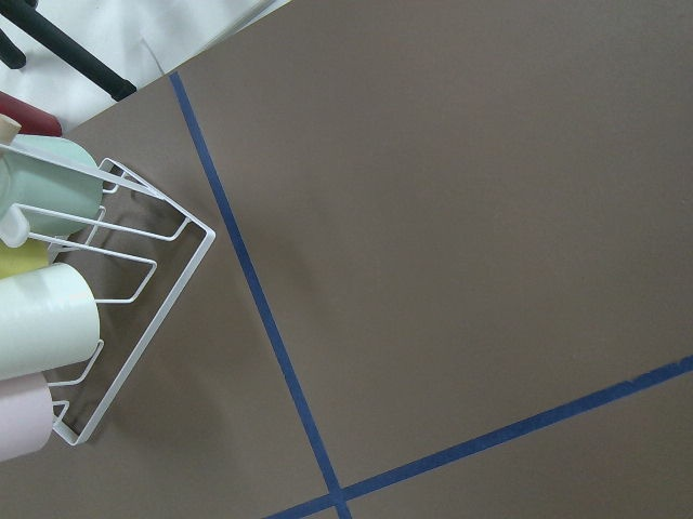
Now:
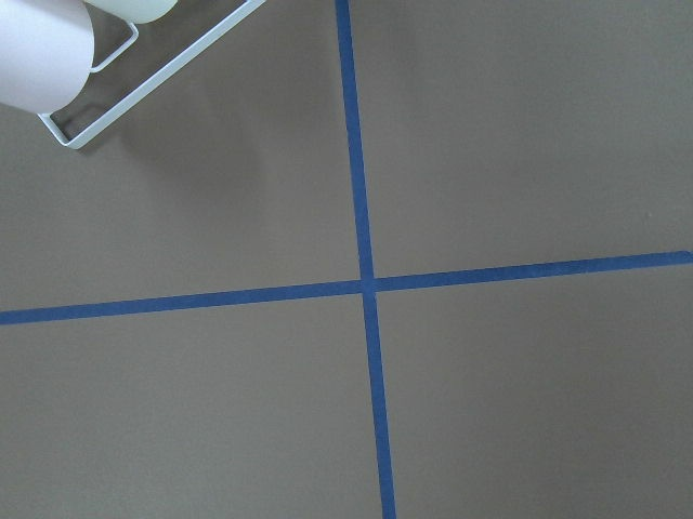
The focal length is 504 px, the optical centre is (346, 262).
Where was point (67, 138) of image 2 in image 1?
[76, 436]
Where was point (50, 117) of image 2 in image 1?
[62, 421]
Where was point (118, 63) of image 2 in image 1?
[97, 365]
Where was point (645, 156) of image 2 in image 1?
[548, 302]
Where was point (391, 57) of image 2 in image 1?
[296, 290]
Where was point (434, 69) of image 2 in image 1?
[333, 288]
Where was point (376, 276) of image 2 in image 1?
[341, 486]
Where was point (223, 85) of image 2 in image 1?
[176, 356]
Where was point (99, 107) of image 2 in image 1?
[92, 403]
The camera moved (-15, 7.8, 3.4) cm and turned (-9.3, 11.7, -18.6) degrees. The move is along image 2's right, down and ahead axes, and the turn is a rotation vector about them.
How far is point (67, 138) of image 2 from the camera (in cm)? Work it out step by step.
Match in image 1: (76, 436)
Lens distortion: small
Without the rotation = (76, 436) rotated by (9.3, -11.7, 18.6) degrees = (-98, 246)
Parallax in x = -98 - 67 = -165 px
Pixels from centre = -98 - 346 = -444 px
Depth = (focal length * move right - pixels from centre * move ahead) / parallax = (504 * (-15) - (-444) * 3.4) / (-165) = (-7560 - (-1509.6)) / (-165) = -6050.4 / (-165) = 36.7 cm
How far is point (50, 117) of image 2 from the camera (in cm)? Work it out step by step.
Match in image 1: (62, 421)
Lens distortion: small
Without the rotation = (62, 421) rotated by (9.3, -11.7, 18.6) degrees = (-112, 225)
Parallax in x = -112 - 50 = -162 px
Pixels from centre = -112 - 346 = -458 px
Depth = (focal length * move right - pixels from centre * move ahead) / parallax = (504 * (-15) - (-458) * 3.4) / (-162) = (-7560 - (-1557.2)) / (-162) = -6002.8 / (-162) = 37.1 cm
